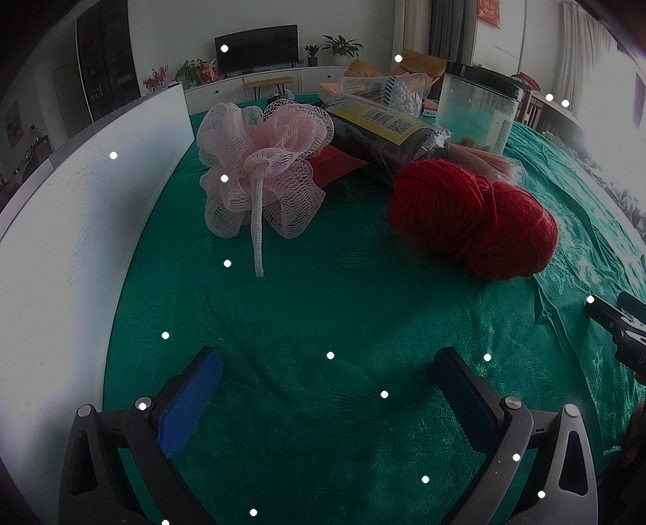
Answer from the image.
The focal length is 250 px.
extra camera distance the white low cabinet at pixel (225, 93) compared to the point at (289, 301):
1.84 m.
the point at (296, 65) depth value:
2.02 m.
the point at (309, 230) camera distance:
0.16 m.
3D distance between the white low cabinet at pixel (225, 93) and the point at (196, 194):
2.75 m.
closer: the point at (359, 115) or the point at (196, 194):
The point at (359, 115).
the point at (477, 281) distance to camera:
0.14 m.
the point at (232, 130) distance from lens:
0.12 m.
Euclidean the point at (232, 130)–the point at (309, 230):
0.08 m.
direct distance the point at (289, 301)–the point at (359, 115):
0.16 m.
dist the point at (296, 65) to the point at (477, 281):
3.02 m.
